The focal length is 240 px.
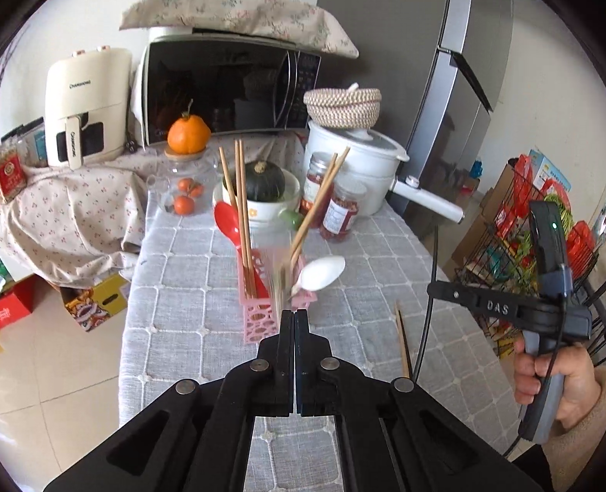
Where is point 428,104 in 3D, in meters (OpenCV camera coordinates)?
(0.355, -0.400, 0.511)

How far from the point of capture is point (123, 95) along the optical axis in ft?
1.147

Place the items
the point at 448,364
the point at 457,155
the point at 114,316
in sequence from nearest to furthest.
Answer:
the point at 448,364 < the point at 114,316 < the point at 457,155

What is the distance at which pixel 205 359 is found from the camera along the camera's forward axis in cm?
24.8

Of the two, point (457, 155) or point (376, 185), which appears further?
point (457, 155)

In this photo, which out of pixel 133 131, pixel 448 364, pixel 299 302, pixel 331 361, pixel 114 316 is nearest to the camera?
pixel 331 361

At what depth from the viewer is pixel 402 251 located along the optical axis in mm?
496

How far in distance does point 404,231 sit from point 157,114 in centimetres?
64.1

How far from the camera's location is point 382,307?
1.215 feet

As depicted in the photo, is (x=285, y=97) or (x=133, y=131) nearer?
(x=133, y=131)

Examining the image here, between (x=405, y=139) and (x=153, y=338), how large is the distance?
76.0cm

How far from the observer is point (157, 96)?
0.350m

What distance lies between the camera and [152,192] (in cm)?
45.9

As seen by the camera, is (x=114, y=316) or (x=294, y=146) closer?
(x=114, y=316)

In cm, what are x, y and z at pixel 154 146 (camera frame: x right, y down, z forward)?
(-35.6, -24.6, 45.9)

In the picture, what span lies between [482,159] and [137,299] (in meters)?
3.104

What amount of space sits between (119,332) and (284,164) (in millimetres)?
736

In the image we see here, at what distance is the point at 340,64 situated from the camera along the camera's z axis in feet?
2.141

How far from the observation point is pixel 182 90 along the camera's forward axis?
0.379m

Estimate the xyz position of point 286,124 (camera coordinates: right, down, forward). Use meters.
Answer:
(-0.045, -0.346, 0.609)

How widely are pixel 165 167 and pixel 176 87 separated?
0.184 m

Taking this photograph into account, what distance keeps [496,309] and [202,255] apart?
39.7 cm

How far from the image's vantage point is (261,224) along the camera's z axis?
0.409m
